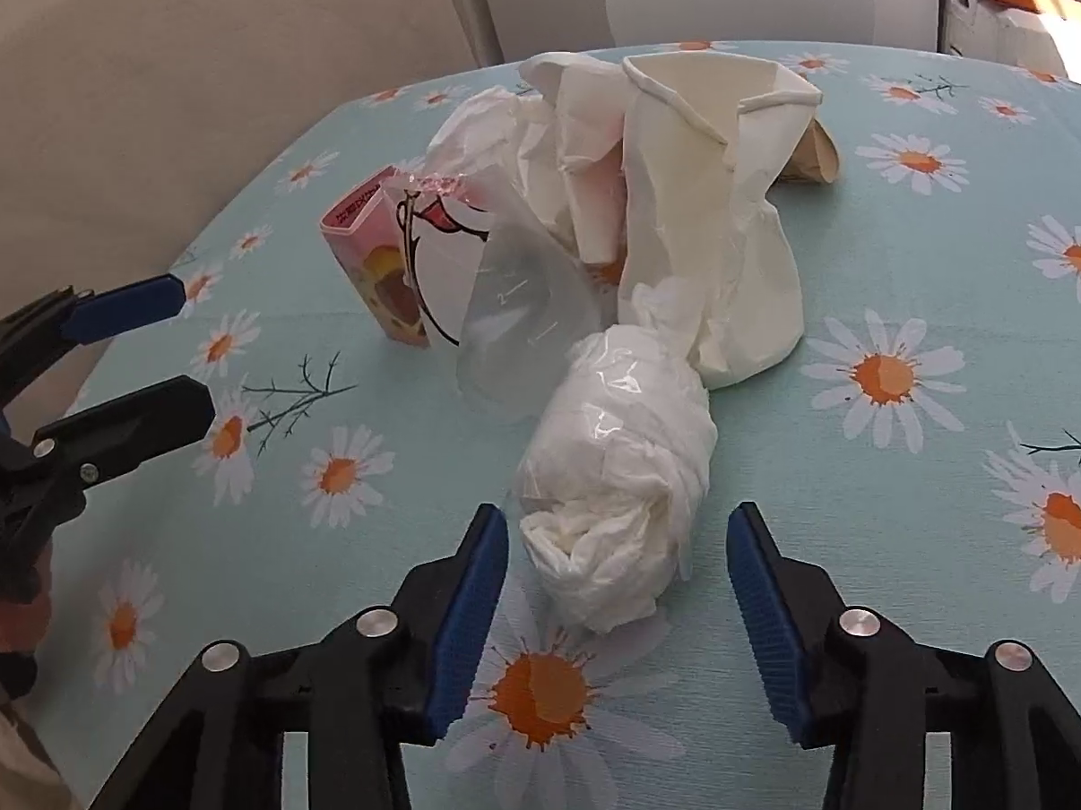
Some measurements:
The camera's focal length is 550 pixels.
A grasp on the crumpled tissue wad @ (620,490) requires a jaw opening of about 3.9cm.
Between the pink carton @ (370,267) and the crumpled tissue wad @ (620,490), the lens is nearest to the crumpled tissue wad.
